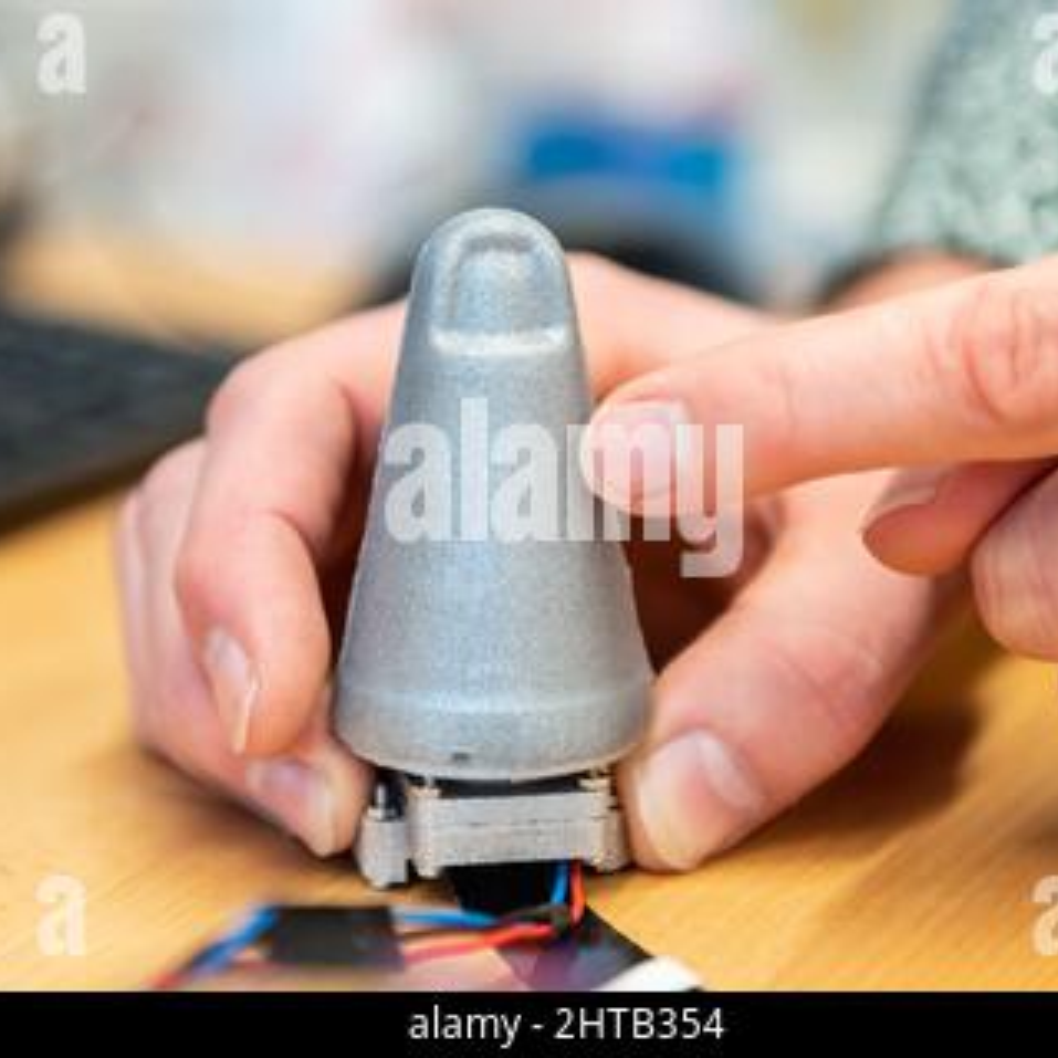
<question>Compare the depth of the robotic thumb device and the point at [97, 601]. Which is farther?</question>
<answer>the point at [97, 601]</answer>
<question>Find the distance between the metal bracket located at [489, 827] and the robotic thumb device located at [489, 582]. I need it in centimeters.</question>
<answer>around 3.3 centimeters</answer>
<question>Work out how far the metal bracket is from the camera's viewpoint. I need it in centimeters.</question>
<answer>around 39.0 centimeters</answer>
